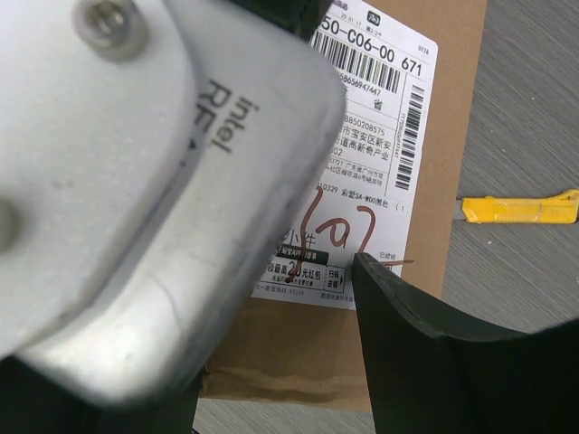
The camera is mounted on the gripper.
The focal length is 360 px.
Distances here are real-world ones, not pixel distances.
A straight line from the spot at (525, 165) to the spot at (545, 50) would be 12 centimeters long.
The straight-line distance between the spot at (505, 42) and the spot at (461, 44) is 23 centimeters.
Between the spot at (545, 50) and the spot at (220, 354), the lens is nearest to the spot at (220, 354).
